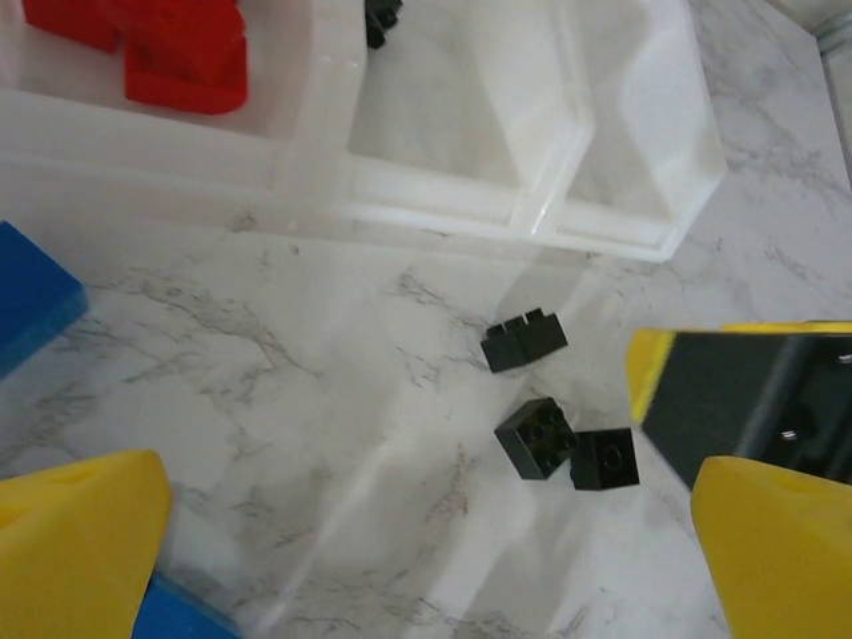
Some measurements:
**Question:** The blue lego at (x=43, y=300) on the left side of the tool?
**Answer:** yes

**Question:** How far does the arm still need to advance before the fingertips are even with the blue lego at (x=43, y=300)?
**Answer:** 80 millimetres along the approach axis.

